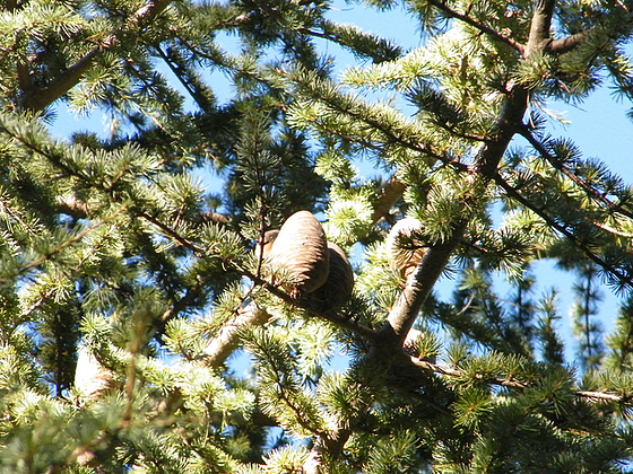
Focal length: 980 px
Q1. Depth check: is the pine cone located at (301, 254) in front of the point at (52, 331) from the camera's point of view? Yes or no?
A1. yes

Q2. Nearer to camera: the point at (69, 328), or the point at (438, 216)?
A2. the point at (438, 216)

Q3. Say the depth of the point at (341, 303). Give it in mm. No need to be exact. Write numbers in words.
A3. nine hundred ninety-seven millimetres

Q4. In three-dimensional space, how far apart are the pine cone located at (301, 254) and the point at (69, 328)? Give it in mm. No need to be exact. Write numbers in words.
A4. five hundred fifty-nine millimetres

